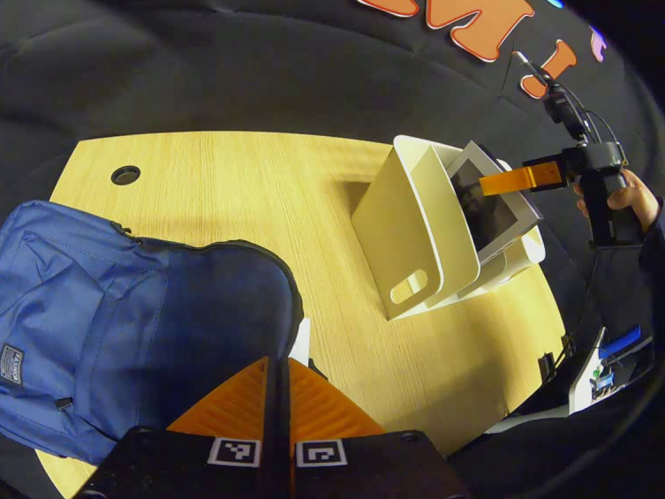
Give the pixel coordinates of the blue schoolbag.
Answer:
(105, 324)

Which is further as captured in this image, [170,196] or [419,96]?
[419,96]

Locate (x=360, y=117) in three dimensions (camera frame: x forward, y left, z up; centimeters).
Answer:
(60.6, -8.2, 35.1)

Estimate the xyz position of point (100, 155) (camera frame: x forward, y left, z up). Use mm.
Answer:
(389, 444, 221)

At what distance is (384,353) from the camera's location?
1.258ft

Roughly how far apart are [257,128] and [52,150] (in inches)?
18.67

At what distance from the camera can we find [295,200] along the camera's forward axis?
19.63 inches

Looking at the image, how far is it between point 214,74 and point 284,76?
0.130m

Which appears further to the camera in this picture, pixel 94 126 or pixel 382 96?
pixel 382 96

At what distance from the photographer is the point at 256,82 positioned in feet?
1.405

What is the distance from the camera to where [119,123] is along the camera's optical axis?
0.392 meters

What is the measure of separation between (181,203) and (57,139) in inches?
14.40

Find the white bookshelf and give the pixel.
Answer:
(414, 237)

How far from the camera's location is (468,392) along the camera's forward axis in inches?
15.49

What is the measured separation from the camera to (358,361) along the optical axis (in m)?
0.362

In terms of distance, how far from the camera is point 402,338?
1.340 feet

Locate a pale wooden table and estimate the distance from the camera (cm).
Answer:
(246,192), 46.9 cm

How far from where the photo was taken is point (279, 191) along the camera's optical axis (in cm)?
49.6

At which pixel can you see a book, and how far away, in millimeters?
(489, 200), 372 millimeters

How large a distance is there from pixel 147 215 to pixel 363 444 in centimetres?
44.3

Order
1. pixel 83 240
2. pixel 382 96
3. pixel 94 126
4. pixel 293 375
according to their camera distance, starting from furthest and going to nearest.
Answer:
pixel 382 96 > pixel 94 126 > pixel 83 240 > pixel 293 375
